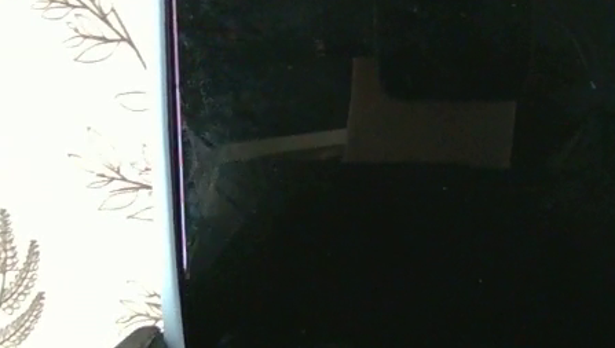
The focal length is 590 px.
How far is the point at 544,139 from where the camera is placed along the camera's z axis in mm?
86

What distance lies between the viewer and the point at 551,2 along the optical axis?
8.2 cm

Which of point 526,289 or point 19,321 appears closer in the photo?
point 526,289

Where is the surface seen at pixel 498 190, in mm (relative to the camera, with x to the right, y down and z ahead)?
(30, 3, 89)

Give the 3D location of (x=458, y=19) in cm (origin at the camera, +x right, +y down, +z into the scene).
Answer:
(2.3, -2.3, 8.5)

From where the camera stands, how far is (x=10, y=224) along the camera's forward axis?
0.358 ft

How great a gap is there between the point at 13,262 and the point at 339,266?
0.057m

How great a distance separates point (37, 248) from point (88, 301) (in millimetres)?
13

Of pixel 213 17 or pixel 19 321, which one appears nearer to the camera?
pixel 213 17

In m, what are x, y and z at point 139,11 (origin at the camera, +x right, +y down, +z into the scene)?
(-0.026, -0.026, 0.096)

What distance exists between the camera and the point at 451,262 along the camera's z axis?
0.093m

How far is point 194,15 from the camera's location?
93 mm

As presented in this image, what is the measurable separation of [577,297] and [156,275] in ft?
0.231

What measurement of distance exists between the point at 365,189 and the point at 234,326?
0.032m

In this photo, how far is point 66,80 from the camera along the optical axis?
101mm

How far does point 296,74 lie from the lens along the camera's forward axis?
0.091 m

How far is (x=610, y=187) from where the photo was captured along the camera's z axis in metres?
0.086

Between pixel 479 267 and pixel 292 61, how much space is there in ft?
0.143

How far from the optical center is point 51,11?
0.324ft

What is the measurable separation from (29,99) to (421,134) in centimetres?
6.4
